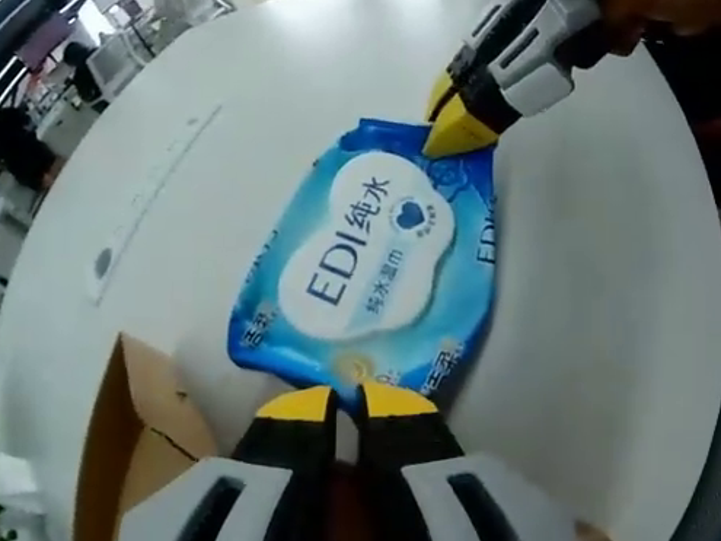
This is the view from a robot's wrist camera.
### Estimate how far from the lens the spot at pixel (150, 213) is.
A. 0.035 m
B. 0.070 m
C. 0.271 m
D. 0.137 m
C

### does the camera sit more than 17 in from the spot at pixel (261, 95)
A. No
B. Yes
A

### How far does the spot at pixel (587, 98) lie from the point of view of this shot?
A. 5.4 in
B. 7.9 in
B

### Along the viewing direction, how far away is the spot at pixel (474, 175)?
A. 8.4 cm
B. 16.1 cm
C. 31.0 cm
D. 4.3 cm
B

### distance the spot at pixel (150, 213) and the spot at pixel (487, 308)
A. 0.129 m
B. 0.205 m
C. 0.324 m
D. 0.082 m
C

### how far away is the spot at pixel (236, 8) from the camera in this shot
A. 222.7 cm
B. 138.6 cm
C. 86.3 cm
A

